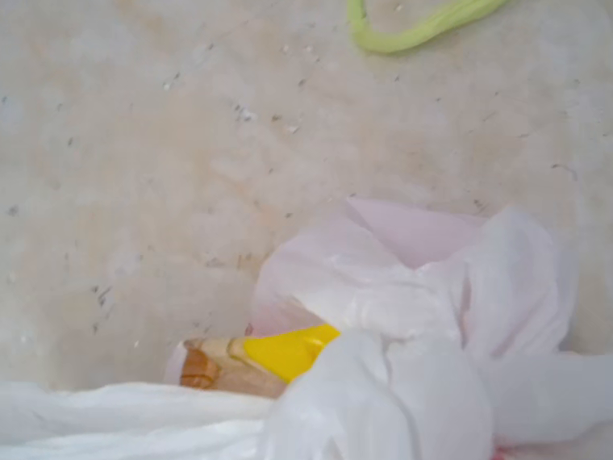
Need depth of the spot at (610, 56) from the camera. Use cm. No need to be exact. Approximately 33cm.
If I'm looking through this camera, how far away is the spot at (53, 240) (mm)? Approximately 255mm.
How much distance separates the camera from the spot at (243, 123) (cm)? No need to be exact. Approximately 28cm.
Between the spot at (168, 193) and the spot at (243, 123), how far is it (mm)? Approximately 50mm.
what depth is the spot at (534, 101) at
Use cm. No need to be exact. Approximately 31cm.
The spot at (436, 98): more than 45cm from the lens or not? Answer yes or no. No.
